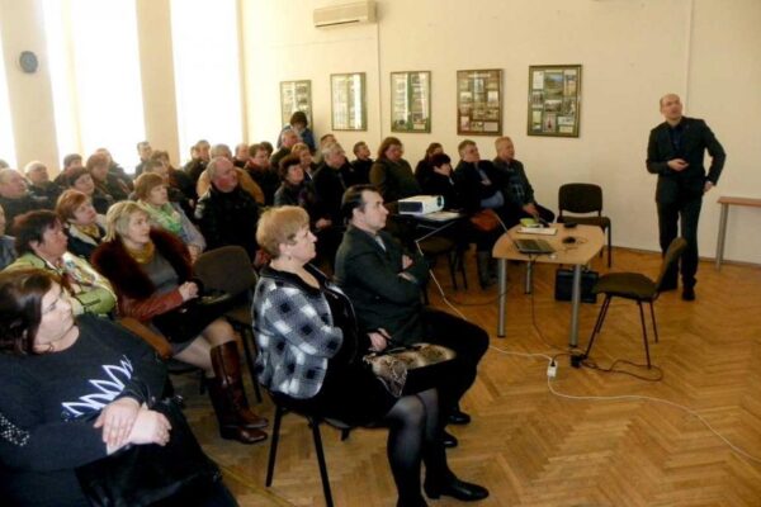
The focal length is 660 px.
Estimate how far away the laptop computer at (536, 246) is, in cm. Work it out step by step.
Edge pixels: (515, 247), (554, 248)
Physical span ≈ 25.7 cm
Span in the image = √((554 − 515)² + (248 − 247)²) = 39 px
Distance from the camera = focal length × physical span ÷ span in the image = 660 × 25.7 ÷ 39 = 434.9 cm
